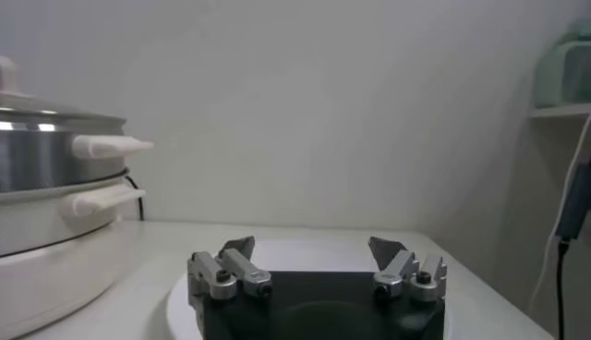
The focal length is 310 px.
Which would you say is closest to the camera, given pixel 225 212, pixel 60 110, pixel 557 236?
pixel 60 110

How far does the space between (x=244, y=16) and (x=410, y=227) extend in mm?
578

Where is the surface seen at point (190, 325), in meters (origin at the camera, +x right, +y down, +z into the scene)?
(-0.104, 0.146, 0.292)

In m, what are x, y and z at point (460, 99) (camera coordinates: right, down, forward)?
(0.344, -0.158, 0.649)

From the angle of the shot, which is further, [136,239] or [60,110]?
[136,239]

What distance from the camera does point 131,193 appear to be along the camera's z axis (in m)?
0.36

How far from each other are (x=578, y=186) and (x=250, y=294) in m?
0.59

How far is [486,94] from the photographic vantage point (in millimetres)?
649

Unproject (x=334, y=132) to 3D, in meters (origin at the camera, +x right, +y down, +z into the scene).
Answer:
(0.077, -0.088, 0.657)

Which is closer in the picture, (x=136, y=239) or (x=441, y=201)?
(x=136, y=239)

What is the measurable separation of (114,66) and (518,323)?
81.1 centimetres

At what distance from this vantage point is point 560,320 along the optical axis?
1.719 feet

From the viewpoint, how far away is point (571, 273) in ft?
2.08

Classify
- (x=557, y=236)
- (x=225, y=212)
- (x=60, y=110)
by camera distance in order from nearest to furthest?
(x=60, y=110) → (x=557, y=236) → (x=225, y=212)

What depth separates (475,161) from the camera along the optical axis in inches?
26.38

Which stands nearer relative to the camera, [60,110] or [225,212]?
[60,110]

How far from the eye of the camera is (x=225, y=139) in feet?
2.16

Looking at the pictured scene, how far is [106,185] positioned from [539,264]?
2.907 ft

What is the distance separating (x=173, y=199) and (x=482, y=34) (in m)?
0.75

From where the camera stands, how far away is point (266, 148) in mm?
661

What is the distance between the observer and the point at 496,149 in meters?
0.67

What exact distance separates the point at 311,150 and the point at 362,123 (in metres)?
0.12

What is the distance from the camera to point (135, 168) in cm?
66.8
